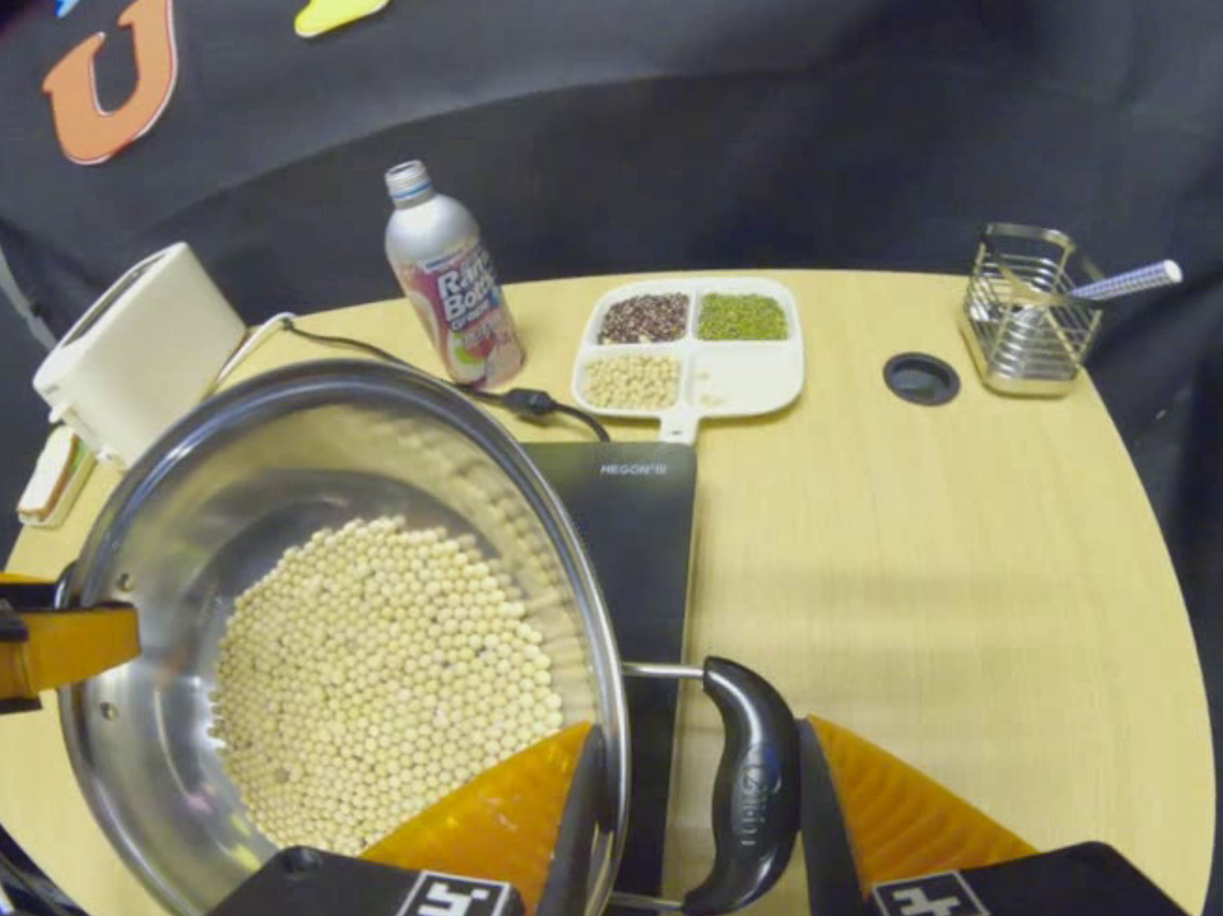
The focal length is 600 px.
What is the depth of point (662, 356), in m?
0.413
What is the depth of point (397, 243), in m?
0.326
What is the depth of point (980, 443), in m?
0.344
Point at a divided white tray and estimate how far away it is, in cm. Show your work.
Position in the image: (745, 374)
Opposite edges: (576, 359), (803, 359)
Span in the image = 803 - 576 = 227 px
Real span ≈ 16.1 cm
Distance = focal length × real span / span in the image = 600 × 16.1 / 227 = 42.6 cm
